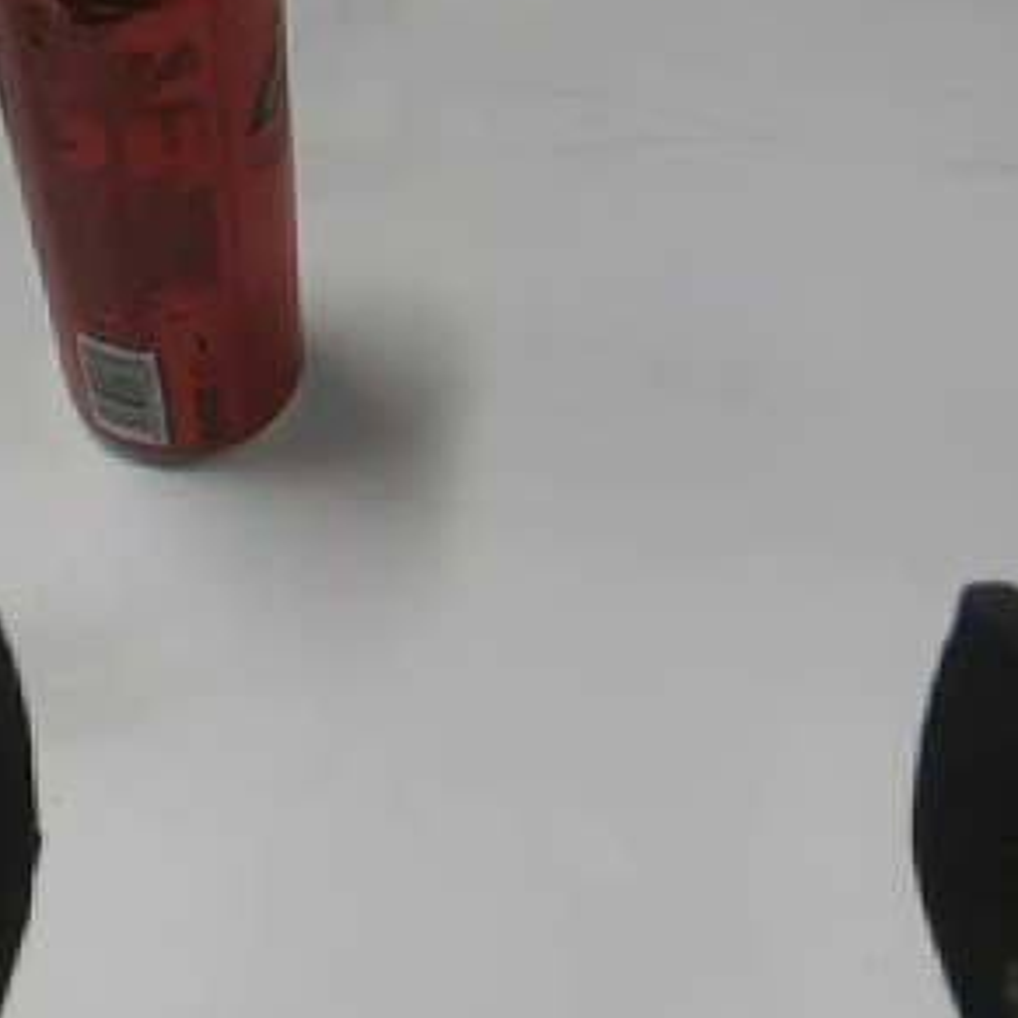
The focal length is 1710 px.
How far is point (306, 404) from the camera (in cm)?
39.6
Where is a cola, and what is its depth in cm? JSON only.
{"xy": [152, 131], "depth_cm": 30.6}
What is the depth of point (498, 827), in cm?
33.3
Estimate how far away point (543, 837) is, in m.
0.333
